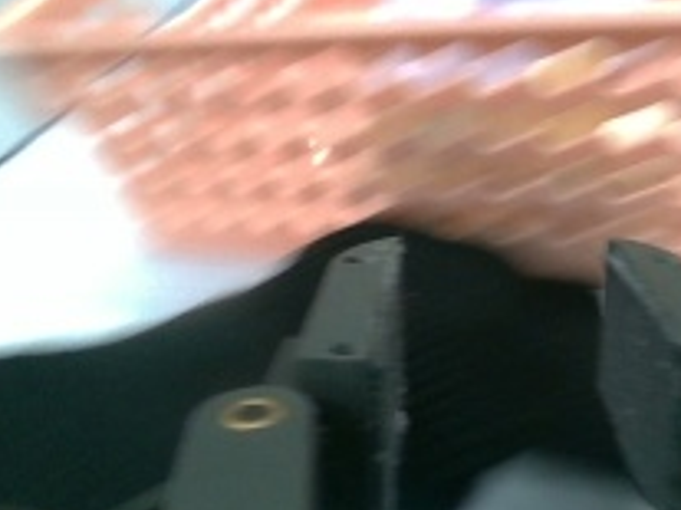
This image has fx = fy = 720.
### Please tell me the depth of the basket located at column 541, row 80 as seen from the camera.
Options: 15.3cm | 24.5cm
15.3cm

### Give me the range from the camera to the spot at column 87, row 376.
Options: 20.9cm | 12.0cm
20.9cm

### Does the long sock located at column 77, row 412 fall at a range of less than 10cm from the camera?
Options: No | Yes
No

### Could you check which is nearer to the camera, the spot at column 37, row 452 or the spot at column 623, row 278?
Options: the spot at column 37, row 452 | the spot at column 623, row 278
the spot at column 623, row 278

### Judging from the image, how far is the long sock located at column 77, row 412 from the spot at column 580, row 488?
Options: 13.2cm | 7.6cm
13.2cm

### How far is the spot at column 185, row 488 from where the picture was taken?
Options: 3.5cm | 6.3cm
6.3cm

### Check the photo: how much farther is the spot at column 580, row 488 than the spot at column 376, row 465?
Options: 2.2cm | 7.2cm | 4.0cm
7.2cm

